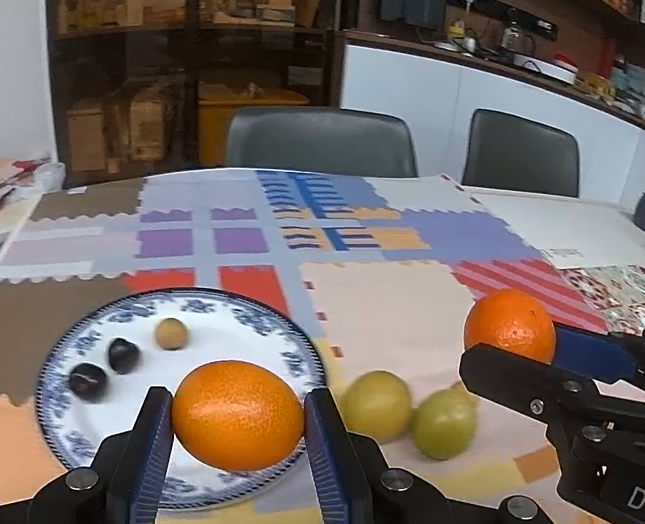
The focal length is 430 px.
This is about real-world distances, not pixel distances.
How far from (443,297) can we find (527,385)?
336mm

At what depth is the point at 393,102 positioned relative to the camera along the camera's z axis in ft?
3.965

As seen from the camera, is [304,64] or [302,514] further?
[304,64]

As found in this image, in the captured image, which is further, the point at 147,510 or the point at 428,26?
the point at 428,26

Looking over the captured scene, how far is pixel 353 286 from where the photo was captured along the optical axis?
0.453 meters

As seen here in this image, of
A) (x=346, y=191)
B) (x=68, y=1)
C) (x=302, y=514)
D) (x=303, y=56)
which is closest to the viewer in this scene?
(x=302, y=514)

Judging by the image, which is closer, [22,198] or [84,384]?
[84,384]

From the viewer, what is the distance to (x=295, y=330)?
14.07 inches

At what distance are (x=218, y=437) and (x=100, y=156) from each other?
1339mm

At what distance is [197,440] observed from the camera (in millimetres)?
100

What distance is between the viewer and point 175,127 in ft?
4.164

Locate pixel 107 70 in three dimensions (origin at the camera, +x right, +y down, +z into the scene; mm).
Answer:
(-623, -602, 1097)

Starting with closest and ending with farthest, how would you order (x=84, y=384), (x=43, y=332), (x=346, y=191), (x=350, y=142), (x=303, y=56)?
1. (x=84, y=384)
2. (x=43, y=332)
3. (x=346, y=191)
4. (x=350, y=142)
5. (x=303, y=56)

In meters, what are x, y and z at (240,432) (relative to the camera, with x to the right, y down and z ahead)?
(-0.019, 0.043, 0.100)

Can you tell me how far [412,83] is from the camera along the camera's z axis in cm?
119.2

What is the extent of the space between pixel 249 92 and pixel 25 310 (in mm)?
1082

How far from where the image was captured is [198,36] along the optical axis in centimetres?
109.0

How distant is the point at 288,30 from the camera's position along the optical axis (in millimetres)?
1163

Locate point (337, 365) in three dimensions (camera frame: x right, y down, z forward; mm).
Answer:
(13, 84, 348)

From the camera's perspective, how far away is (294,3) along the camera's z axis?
116.7 cm

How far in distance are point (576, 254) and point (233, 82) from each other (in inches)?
44.70

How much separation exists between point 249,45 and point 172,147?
1.410 feet

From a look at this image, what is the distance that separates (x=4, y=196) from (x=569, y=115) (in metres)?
1.986
